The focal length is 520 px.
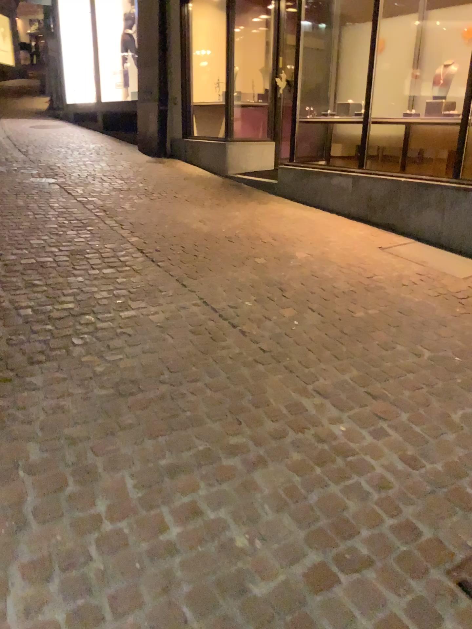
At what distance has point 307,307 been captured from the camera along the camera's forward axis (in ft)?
10.6

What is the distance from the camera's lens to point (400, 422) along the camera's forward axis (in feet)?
7.16

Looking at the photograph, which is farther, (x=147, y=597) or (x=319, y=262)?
(x=319, y=262)

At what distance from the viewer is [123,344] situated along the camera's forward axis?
263 centimetres

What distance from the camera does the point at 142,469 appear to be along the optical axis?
71.7 inches

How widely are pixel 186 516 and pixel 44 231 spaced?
3.27 m

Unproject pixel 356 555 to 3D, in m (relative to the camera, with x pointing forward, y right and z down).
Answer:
(1.55, 0.36, 0.74)

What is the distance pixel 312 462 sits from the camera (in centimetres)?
192

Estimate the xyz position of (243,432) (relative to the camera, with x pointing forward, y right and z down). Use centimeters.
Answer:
(206, 3, 49)

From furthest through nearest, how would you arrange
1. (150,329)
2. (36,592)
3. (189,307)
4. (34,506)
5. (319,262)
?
(319,262) → (189,307) → (150,329) → (34,506) → (36,592)

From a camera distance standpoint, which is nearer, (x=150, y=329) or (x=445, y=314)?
(x=150, y=329)

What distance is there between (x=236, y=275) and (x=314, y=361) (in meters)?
1.23

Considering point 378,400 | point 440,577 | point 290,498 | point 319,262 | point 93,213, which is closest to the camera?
point 440,577

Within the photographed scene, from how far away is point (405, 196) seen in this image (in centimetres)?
495

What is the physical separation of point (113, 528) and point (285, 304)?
1.94 m

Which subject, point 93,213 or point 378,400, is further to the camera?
point 93,213

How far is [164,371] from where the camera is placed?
243cm

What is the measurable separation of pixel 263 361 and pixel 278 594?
4.25 ft

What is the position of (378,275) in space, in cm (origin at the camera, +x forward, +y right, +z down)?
(385, 106, -24)

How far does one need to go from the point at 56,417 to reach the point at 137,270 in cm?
174

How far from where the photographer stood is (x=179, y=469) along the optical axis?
6.03ft

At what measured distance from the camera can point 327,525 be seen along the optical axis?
65.1 inches

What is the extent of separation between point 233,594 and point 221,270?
8.48 feet
